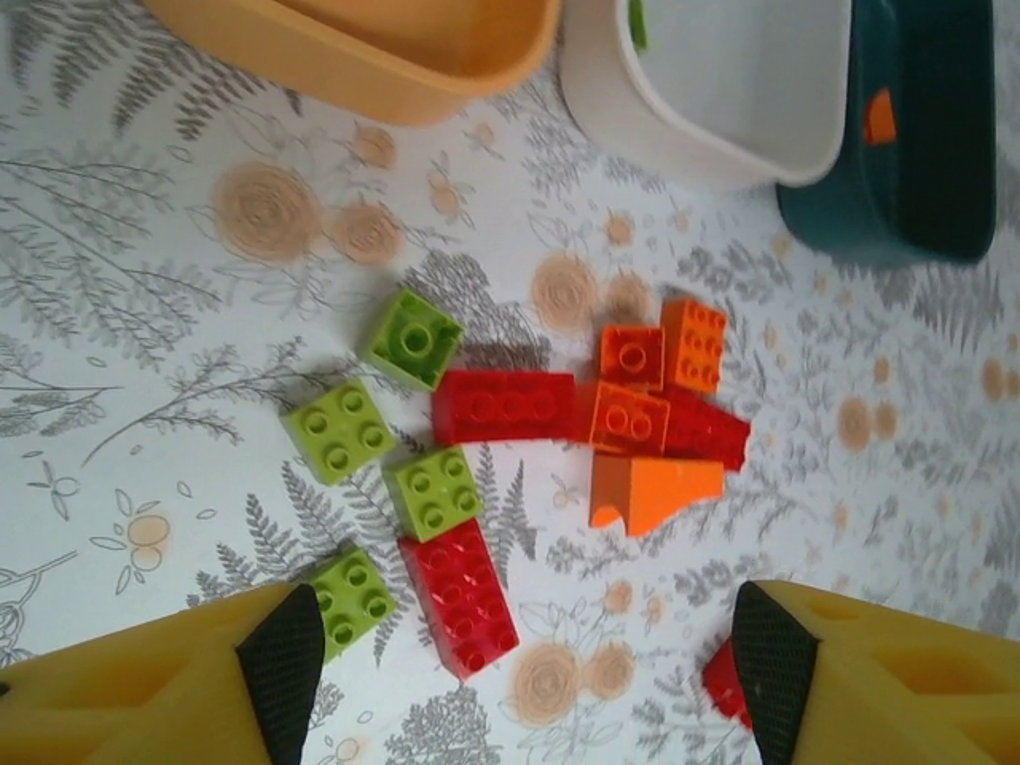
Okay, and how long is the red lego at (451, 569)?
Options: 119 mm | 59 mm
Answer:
59 mm
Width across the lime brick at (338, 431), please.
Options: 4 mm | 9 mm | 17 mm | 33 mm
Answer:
33 mm
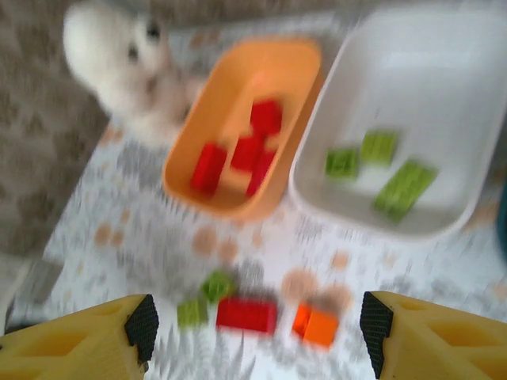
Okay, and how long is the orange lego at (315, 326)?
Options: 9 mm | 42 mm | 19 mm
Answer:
42 mm
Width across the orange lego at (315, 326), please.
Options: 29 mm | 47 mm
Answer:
29 mm
